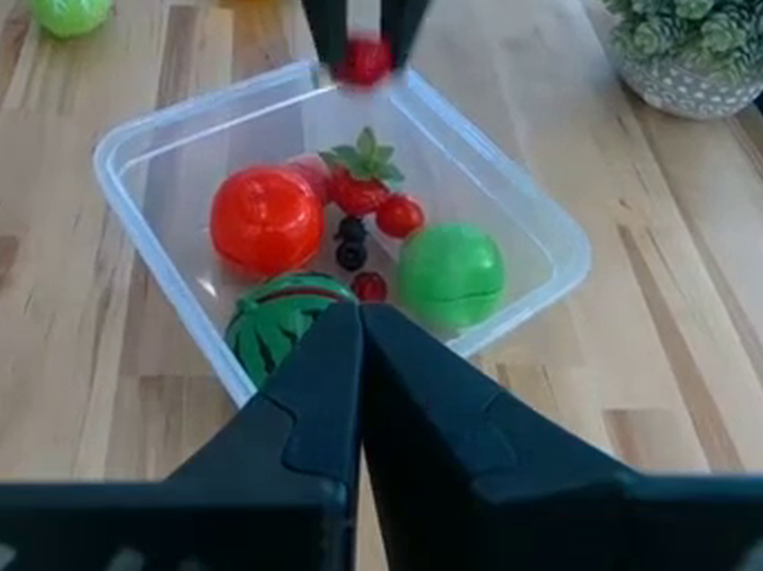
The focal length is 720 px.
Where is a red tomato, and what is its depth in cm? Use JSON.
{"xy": [264, 217], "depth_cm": 32.8}
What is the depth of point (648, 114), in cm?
48.9
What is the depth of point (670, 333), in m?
0.375
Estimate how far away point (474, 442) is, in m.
0.063
